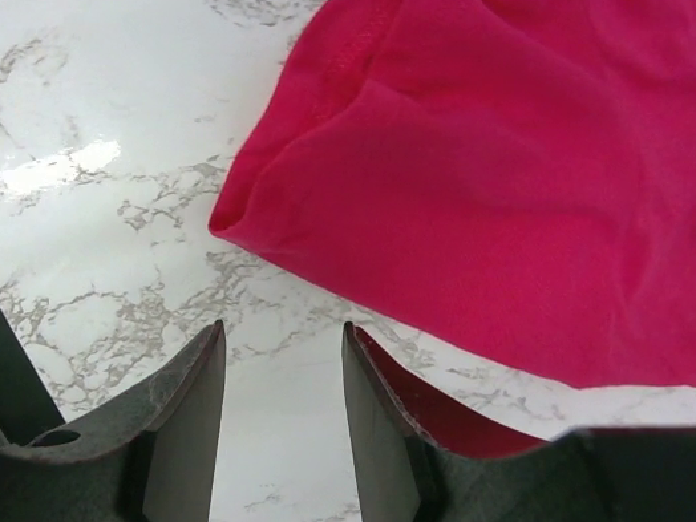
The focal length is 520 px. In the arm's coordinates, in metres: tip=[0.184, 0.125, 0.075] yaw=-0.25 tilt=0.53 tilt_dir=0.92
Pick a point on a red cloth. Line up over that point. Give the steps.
Red cloth: at (478, 157)
Going straight down, the gripper lands at: (245, 258)
Error right in the picture ~ 0.091 m
Error up in the picture ~ 0.040 m
Picture right, in the arm's axes = (cos(yaw), sin(yaw)) = (cos(-0.25), sin(-0.25)) = (0.969, -0.247)
Picture up, in the arm's axes = (-sin(yaw), cos(yaw)) = (0.247, 0.969)
Move = error right * picture right + error up * picture up = 0.091 * (0.969, -0.247) + 0.040 * (0.247, 0.969) = (0.098, 0.016) m
Target = tip + move = (0.184, 0.125) + (0.098, 0.016) = (0.282, 0.141) m
Length of the move = sqrt(0.098**2 + 0.016**2) = 0.099 m
Lined up before moving (within 0.02 m)? 0.099 >= 0.02, so no
